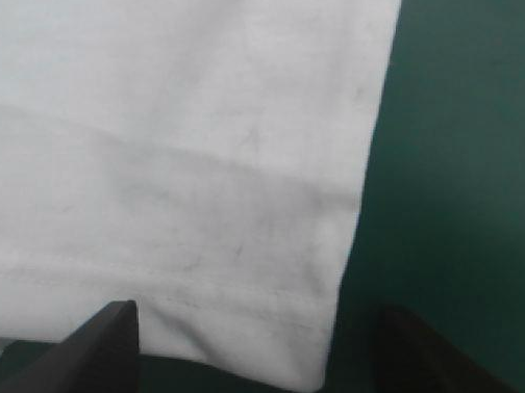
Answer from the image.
Project the fingertip-to-cloth at (151, 142) vector onto the approach axis: how long is it? Tell me briefly.
Answer:
Roughly 0.018 m.
In this picture, the cloth at (151, 142) is left of the gripper or right? Tell me briefly.
Answer:
The cloth at (151, 142)? left.
